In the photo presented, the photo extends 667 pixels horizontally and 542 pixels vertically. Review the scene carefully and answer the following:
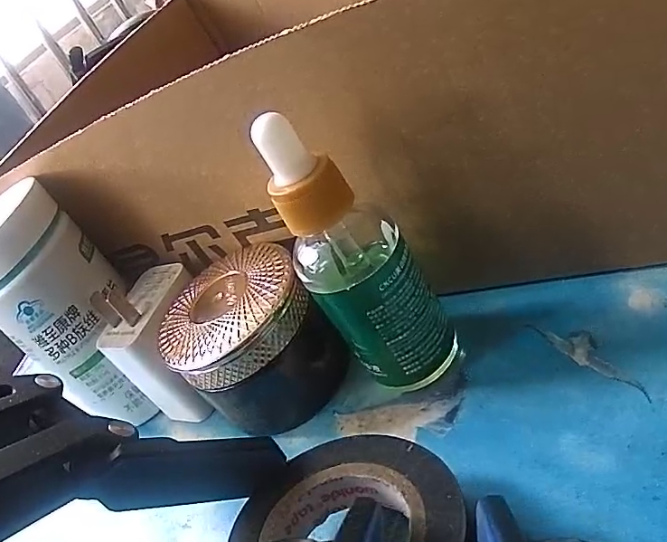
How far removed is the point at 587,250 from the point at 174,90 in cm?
14.2

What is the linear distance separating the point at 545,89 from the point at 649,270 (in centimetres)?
7.5

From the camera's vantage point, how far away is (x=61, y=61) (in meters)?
1.620

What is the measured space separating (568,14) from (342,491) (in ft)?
0.431

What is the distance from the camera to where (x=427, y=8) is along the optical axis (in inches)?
6.54

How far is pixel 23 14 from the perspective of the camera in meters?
1.542

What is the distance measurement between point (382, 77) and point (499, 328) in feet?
0.301

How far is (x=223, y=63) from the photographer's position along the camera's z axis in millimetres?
196

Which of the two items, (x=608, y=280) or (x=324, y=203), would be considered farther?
(x=608, y=280)

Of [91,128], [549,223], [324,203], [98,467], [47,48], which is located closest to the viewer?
[98,467]

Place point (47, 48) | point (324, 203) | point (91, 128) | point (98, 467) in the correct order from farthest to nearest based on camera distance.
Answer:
1. point (47, 48)
2. point (91, 128)
3. point (324, 203)
4. point (98, 467)

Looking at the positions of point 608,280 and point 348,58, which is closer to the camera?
point 348,58

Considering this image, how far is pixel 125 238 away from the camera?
0.273m

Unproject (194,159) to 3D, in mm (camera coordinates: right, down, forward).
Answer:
(-48, -39, 229)

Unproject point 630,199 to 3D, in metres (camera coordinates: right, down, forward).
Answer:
(0.088, -0.023, 0.189)

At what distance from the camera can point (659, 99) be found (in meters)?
0.162

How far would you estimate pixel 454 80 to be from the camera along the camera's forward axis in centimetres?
17.9

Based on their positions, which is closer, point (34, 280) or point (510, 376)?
point (510, 376)

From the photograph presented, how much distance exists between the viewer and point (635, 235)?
198 mm

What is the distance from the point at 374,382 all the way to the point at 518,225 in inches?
2.84

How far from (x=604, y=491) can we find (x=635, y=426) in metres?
0.021

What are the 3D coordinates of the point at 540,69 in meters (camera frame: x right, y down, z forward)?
(0.053, -0.055, 0.169)

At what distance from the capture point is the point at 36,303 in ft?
0.795
